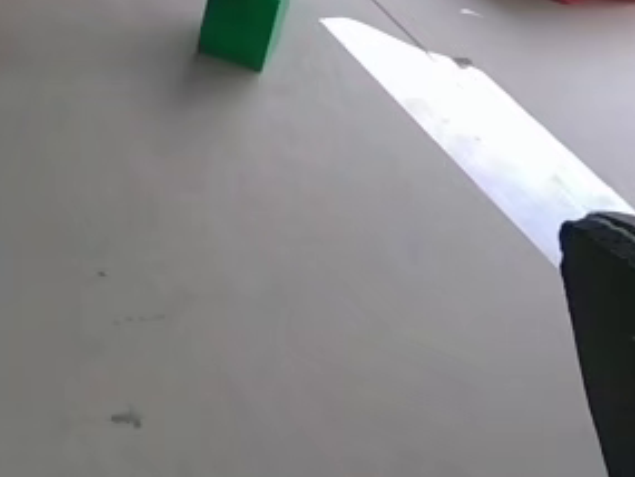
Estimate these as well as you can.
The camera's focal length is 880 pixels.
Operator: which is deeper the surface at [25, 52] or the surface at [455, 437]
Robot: The surface at [25, 52]
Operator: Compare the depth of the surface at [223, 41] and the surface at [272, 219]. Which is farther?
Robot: The surface at [223, 41]
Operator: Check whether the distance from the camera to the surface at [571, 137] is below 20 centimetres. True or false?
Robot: False
